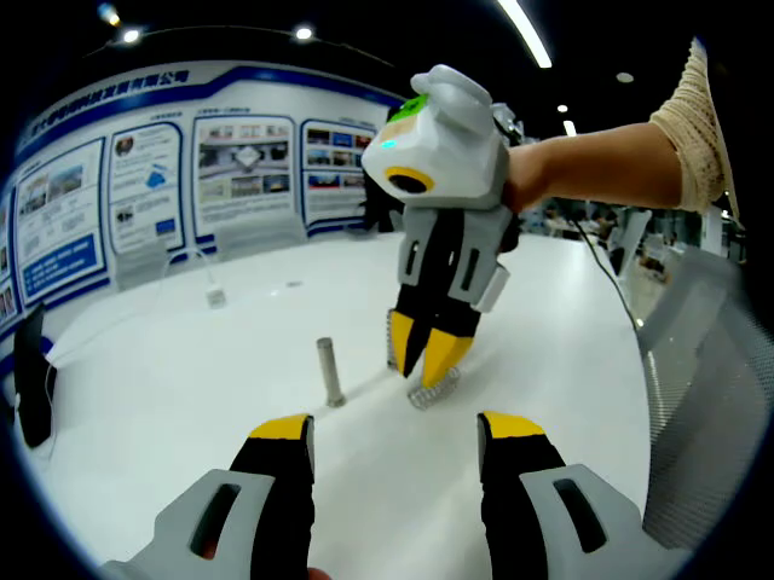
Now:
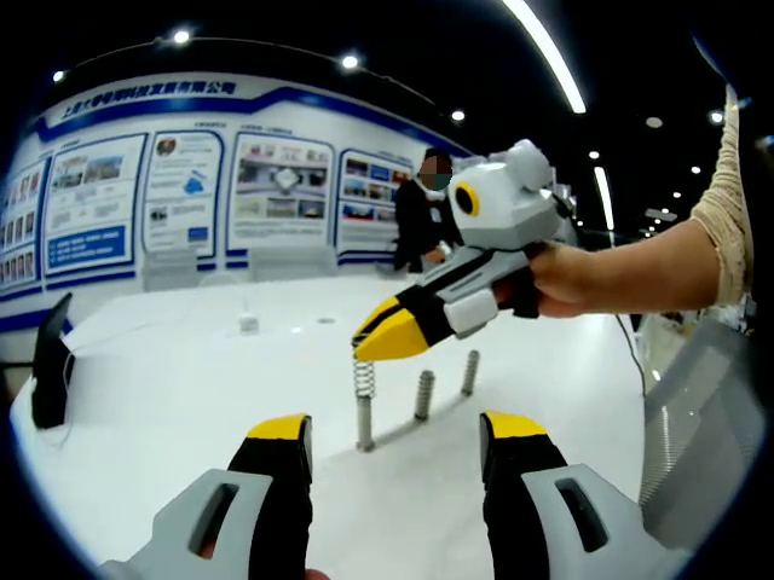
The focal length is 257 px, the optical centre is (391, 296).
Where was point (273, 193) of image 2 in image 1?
[236, 173]
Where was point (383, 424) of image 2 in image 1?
[353, 376]
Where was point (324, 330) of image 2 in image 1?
[293, 293]
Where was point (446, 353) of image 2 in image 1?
hidden
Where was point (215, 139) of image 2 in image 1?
[173, 129]
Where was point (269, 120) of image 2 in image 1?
[225, 101]
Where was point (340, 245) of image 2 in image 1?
[309, 216]
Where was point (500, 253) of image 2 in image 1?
moved
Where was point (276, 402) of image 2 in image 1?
[243, 369]
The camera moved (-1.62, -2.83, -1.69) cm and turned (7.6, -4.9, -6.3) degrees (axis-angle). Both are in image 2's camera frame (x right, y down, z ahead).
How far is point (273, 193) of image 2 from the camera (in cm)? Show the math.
In image 1: (236, 173)
Lens distortion: too large to triangulate
Depth by eye ≈ 188.4 cm
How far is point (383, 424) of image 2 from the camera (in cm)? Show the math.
In image 1: (353, 376)
Lens distortion: too large to triangulate
Depth by eye ≈ 23.6 cm
